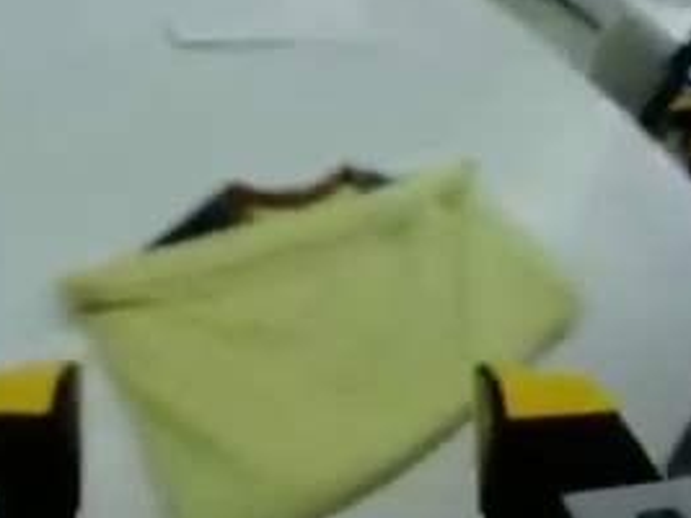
1. Tell me the distance from the viewpoint to pixel x=273, y=306. Answer in meters. Number only.
0.344
2. Say the depth of pixel x=296, y=293. Answer in meters. Number only.
0.356
3. Which one is closer up, pixel x=32, y=128 or pixel x=511, y=185?
pixel x=32, y=128
4. Quick one: depth of pixel x=430, y=27 (meters)? Number only.
0.774
